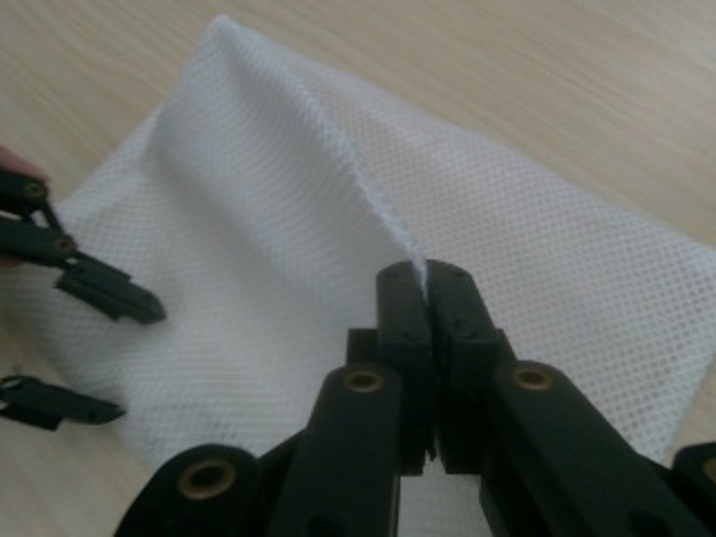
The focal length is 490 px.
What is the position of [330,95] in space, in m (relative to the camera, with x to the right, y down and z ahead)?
(-0.015, -0.096, 0.271)

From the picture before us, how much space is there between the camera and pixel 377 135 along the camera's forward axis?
0.258 m

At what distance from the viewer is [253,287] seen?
216 mm

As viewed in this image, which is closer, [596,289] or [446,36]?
[596,289]

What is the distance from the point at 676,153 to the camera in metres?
0.240

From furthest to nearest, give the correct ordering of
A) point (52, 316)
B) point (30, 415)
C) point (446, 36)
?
point (446, 36) > point (52, 316) > point (30, 415)

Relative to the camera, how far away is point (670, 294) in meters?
0.210

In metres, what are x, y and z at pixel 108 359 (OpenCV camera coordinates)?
(-0.110, 0.040, 0.219)

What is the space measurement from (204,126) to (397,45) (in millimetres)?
126

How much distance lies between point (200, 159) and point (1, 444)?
0.148 m

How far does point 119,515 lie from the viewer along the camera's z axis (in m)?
0.194

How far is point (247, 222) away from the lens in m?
0.212

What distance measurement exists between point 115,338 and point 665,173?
274mm

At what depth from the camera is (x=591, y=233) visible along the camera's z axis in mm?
225

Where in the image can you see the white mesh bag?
[271, 224]

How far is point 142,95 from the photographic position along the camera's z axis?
11.17 inches

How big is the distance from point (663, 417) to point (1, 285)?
287 mm

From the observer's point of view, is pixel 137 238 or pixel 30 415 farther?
pixel 137 238
